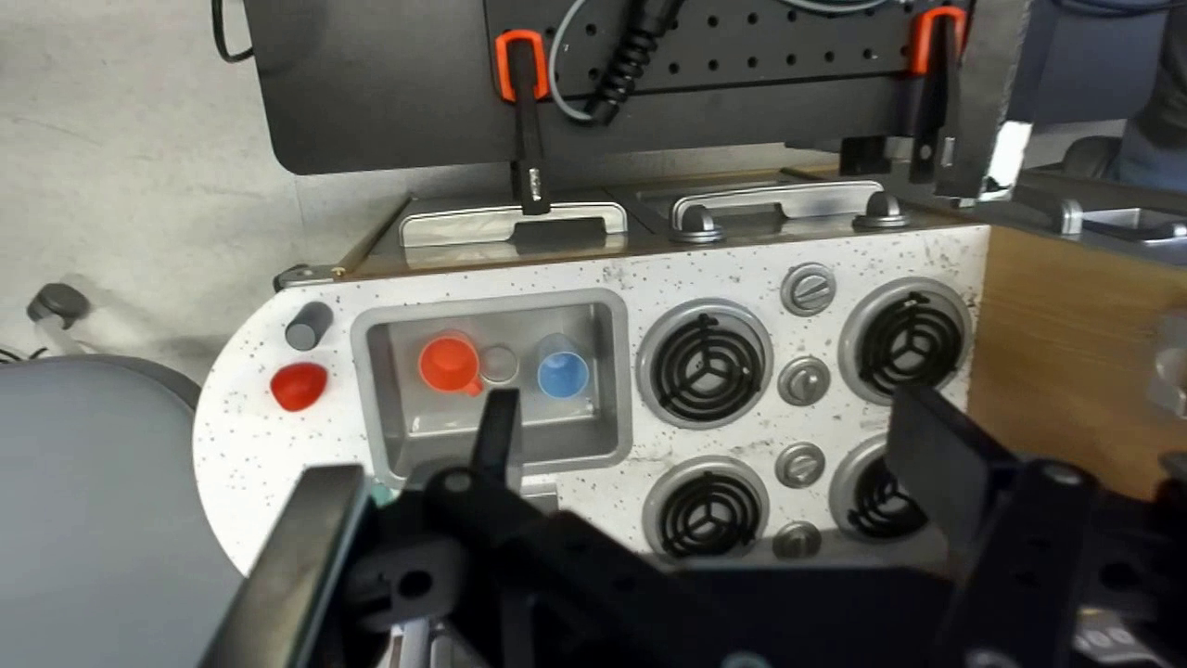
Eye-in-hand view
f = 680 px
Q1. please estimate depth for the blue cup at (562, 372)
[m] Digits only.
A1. 0.681

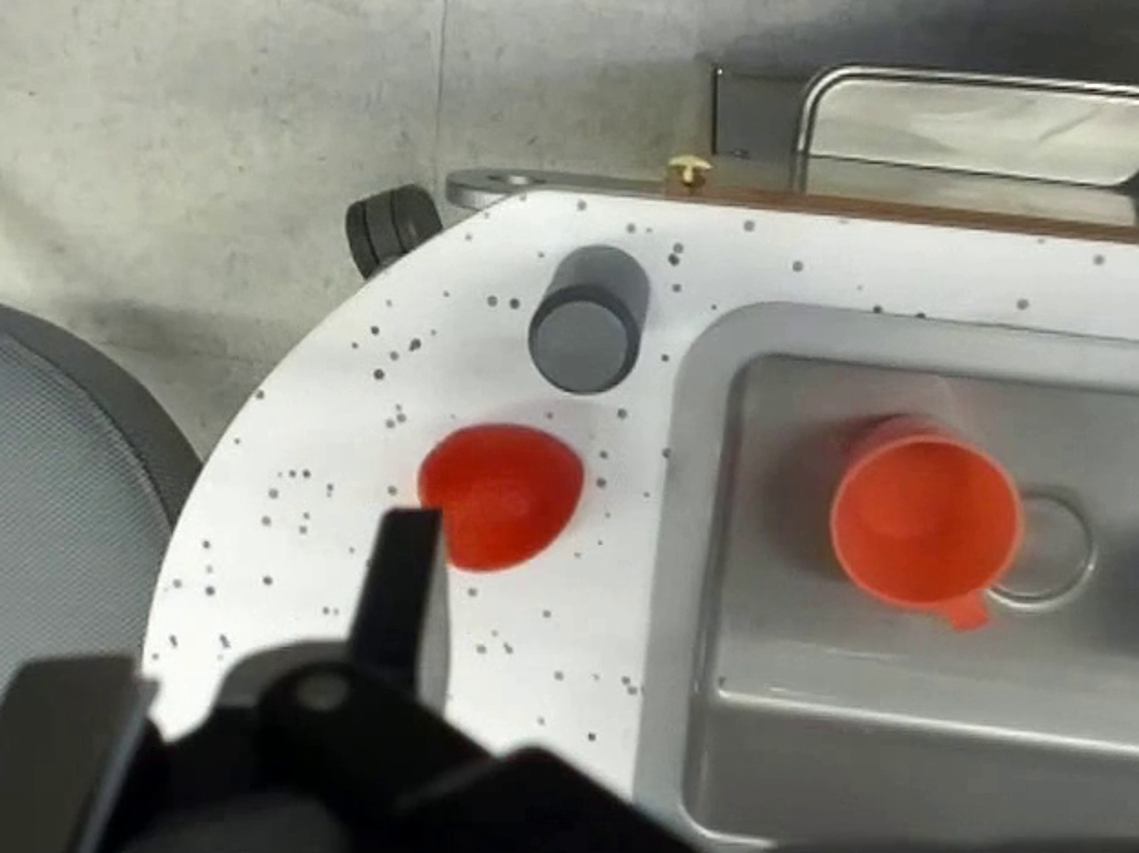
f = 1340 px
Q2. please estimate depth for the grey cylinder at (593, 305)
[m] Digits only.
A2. 0.322

